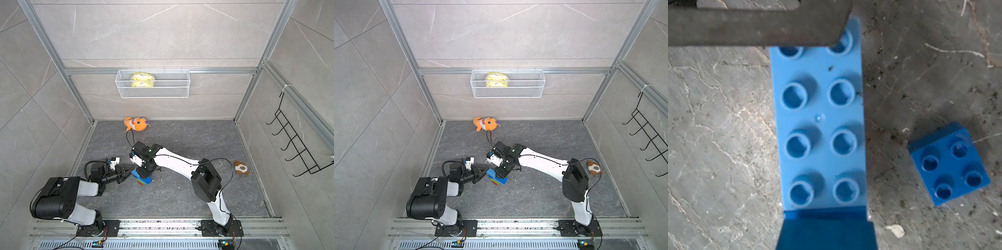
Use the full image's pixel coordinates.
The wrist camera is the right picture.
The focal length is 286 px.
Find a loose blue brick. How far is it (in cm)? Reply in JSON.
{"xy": [949, 164], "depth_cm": 15.2}
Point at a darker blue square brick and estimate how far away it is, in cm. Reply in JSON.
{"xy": [827, 244], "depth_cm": 9.1}
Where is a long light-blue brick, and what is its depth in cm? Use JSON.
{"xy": [820, 124], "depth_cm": 10.0}
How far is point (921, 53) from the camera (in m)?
0.165
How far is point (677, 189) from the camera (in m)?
0.210
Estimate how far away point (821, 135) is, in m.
0.101
